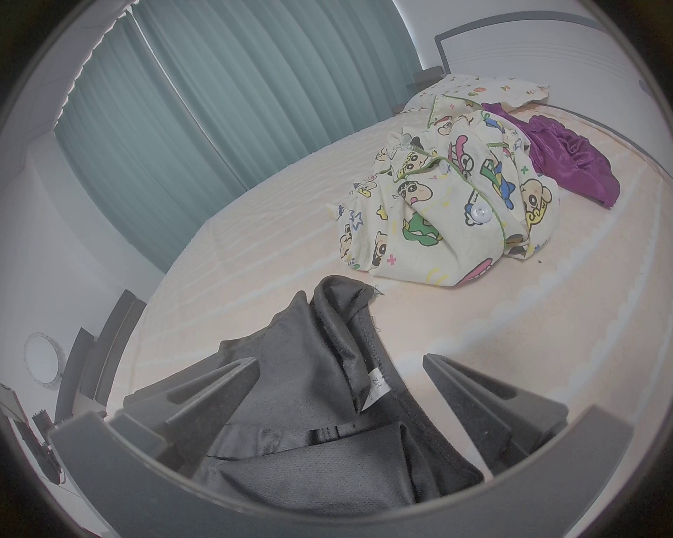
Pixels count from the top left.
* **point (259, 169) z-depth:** 49.8 in
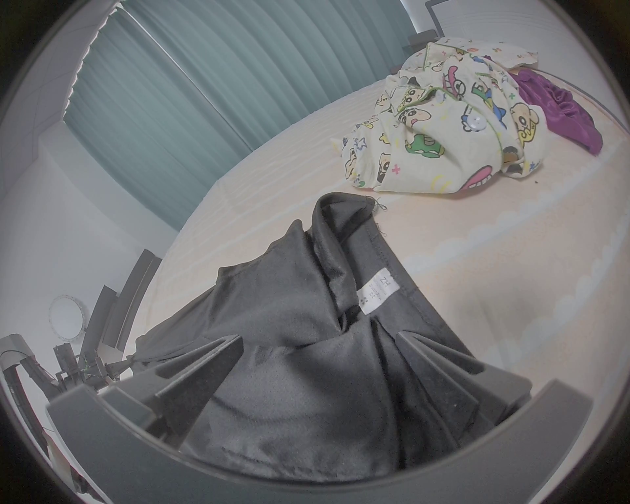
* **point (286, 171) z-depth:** 14.2 in
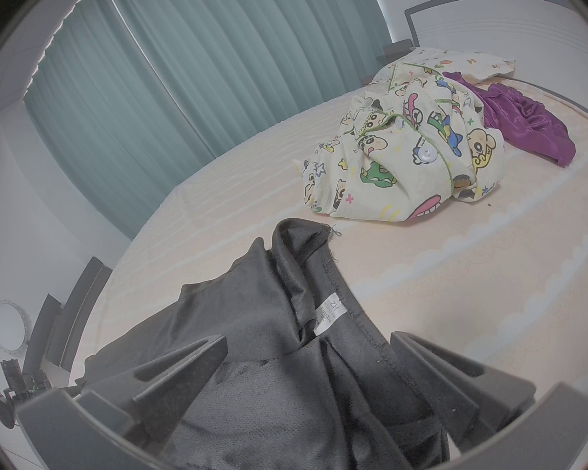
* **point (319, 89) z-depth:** 45.6 in
